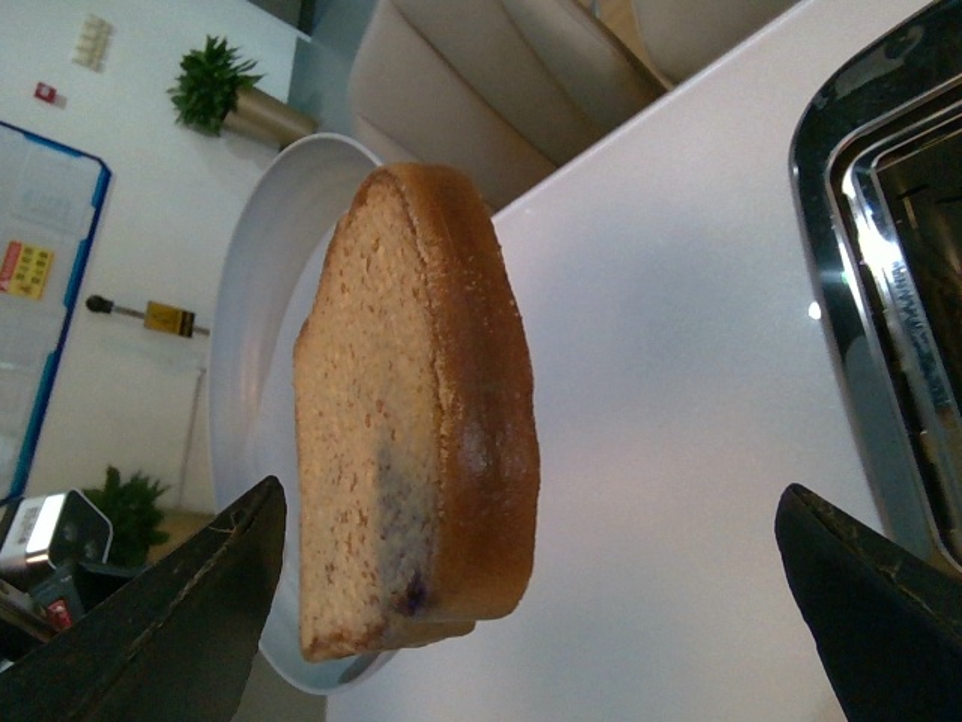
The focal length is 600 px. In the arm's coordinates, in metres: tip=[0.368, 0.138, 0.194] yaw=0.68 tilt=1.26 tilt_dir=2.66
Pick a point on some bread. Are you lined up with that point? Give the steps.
Bread: at (414, 408)
Going straight down, the gripper lands at: (527, 501)
Error right in the picture: about -0.013 m
Error up in the picture: about 0.017 m
Picture right, in the arm's axes = (cos(yaw), sin(yaw)) = (cos(0.68), sin(0.68)) = (0.778, 0.629)
Picture up, in the arm's axes = (-sin(yaw), cos(yaw)) = (-0.629, 0.778)
Move = error right * picture right + error up * picture up = -0.013 * (0.778, 0.629) + 0.017 * (-0.629, 0.778) = (-0.021, 0.005) m
Goal = tip + move = (0.368, 0.138) + (-0.021, 0.005) = (0.347, 0.143) m
Length of the move = sqrt((-0.021)^2 + 0.005^2) = 0.022 m
Lined up (within 0.02 m)? 0.022 >= 0.02, so no
